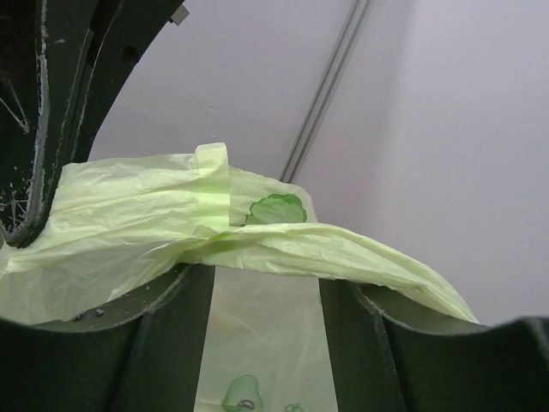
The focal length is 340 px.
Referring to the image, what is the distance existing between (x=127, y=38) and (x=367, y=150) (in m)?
0.584

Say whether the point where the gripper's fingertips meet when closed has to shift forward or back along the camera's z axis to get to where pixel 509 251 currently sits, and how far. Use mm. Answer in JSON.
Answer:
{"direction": "forward", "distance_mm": 295}

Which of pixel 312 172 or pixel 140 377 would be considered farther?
pixel 312 172

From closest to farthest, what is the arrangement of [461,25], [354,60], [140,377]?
1. [140,377]
2. [461,25]
3. [354,60]

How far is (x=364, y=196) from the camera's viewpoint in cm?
65.8

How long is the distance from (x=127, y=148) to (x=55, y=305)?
2.016 ft

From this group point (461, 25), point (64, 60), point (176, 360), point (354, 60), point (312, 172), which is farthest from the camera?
point (312, 172)

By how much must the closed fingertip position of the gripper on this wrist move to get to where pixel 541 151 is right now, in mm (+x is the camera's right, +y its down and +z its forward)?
(345, -93, 275)

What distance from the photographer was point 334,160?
73.7 cm

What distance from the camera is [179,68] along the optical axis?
628 mm

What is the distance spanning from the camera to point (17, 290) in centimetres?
10.7

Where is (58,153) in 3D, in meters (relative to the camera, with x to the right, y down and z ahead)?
(-0.073, -0.019, 0.113)

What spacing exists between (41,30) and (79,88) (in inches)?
0.77

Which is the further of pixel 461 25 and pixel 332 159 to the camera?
pixel 332 159

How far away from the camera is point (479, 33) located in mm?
500

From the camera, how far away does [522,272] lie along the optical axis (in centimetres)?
43.0

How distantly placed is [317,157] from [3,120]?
0.705 metres

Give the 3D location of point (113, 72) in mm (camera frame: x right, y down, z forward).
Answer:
(-64, -54, 132)

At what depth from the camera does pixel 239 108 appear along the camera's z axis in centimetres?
71.7

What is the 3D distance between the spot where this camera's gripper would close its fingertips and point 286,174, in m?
0.705

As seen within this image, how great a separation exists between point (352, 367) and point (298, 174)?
755 mm

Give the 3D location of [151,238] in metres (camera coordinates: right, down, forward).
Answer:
(-0.037, 0.009, 0.100)

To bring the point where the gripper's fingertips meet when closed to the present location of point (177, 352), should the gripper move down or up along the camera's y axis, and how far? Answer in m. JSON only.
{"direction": "down", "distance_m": 0.020}

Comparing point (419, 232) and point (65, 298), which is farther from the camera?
point (419, 232)

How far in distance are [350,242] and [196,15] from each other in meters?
0.632

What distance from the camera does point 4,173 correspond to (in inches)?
4.39

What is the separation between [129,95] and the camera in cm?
61.9
